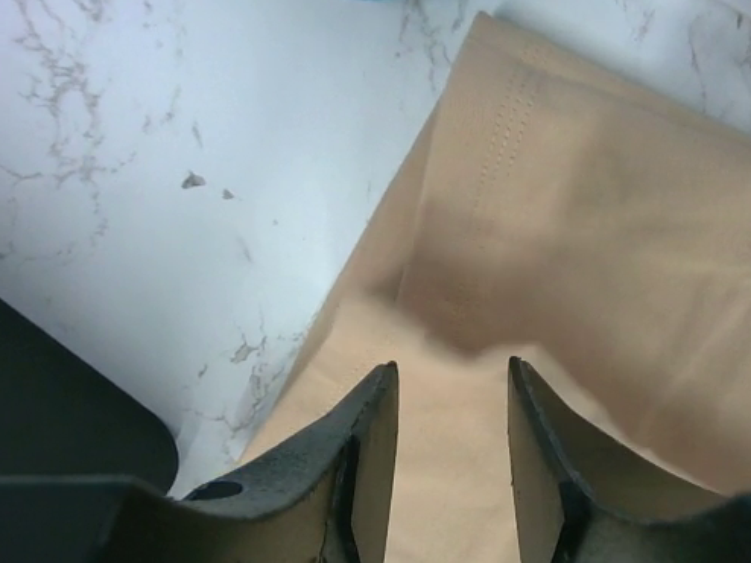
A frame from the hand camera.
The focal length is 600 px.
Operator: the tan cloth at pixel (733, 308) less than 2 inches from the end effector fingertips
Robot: no
